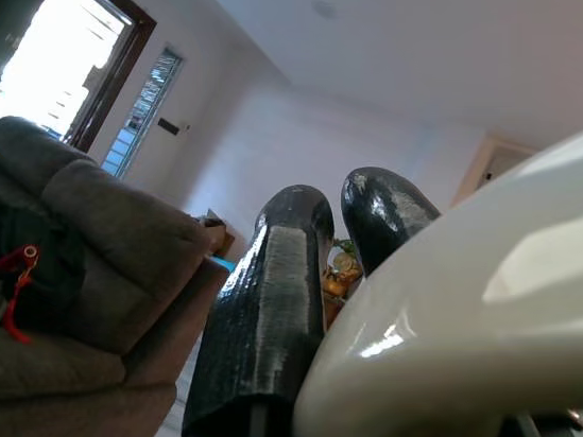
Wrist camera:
<question>For this image, is the camera closer to point (28, 421) or not, when compared with point (546, 254)?</question>
<answer>no</answer>
<question>Find the distance between point (546, 254) and point (570, 177). (in centimetres) Use a full sentence.</question>
<answer>Measured in 3D, the distance from point (546, 254) to point (570, 177) is 1.6 cm.</answer>
<question>Work out which of point (530, 216) and point (44, 430) is closer to the camera. Use a full sentence.</question>
<answer>In this photo, of point (530, 216) and point (44, 430), the one closer to the camera is point (530, 216).</answer>
<question>the depth at point (570, 177) in centimetres? Tell me briefly.</question>
<answer>Point (570, 177) lies at roughly 6.4 cm from the camera.</answer>
<question>Okay, point (14, 345) versus point (339, 396): which one's closer to the camera? Use a full sentence.</question>
<answer>In the depth comparison of point (14, 345) and point (339, 396), the closer one is point (339, 396).</answer>
